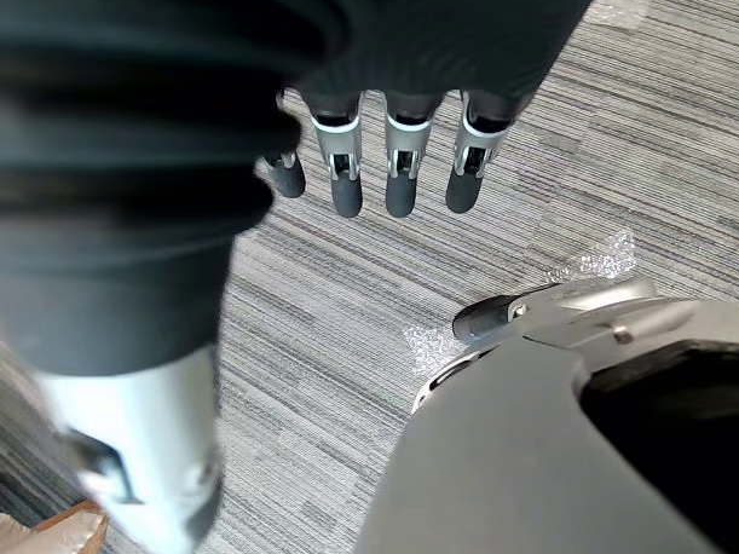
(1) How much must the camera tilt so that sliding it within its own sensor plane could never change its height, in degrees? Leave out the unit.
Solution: 17
